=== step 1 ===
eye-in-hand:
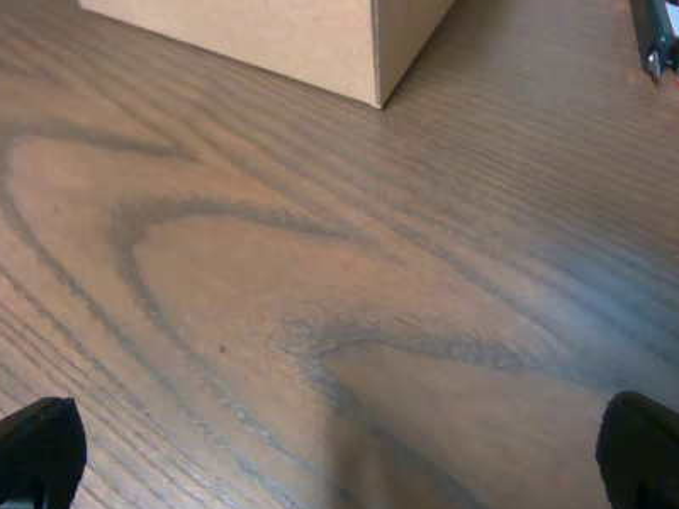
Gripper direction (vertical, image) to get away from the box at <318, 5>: down.
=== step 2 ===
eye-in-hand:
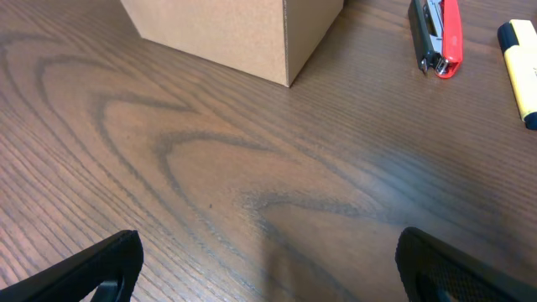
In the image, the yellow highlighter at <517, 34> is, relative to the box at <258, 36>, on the right.
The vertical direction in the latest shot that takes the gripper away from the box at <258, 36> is down.
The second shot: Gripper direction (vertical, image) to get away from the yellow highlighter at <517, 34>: down.
